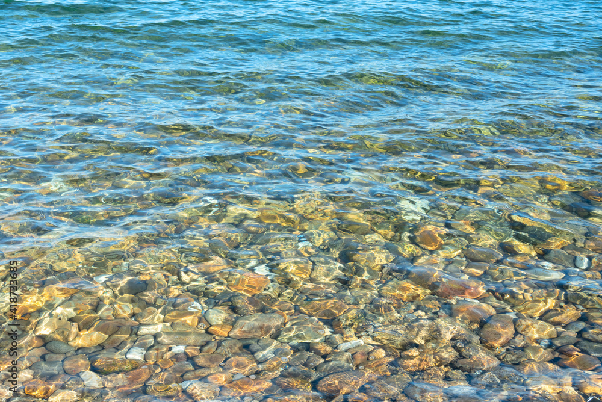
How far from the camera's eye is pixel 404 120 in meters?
9.16

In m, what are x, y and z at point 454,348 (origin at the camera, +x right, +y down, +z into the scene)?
(1.42, 1.37, 4.25)

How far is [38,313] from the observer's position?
4.51 metres

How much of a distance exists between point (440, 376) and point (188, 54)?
11.1 metres

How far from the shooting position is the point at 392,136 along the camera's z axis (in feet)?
27.7

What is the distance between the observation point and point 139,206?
20.5ft

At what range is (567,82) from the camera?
11594mm

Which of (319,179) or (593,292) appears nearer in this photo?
(593,292)

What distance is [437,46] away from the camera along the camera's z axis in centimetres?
1403

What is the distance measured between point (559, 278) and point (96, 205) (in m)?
5.80

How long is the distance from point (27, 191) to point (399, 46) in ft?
36.1

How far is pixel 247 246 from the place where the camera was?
18.5ft

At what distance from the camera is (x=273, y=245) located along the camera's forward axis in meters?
5.66

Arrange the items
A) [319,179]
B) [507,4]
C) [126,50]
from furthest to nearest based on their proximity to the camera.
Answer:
[507,4] > [126,50] > [319,179]

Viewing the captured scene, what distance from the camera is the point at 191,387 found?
3.78 metres

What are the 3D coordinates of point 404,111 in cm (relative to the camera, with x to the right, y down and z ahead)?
(216, -186, 959)

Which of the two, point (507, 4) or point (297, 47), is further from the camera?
point (507, 4)

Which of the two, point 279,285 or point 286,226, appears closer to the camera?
point 279,285

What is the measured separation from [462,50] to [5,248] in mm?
12712

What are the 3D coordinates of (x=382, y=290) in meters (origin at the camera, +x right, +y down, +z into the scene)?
(0.89, 0.97, 5.00)

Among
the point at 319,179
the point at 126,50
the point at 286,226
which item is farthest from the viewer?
the point at 126,50

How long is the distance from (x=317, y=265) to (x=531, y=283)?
2.38m

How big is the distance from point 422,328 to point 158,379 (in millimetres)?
2470
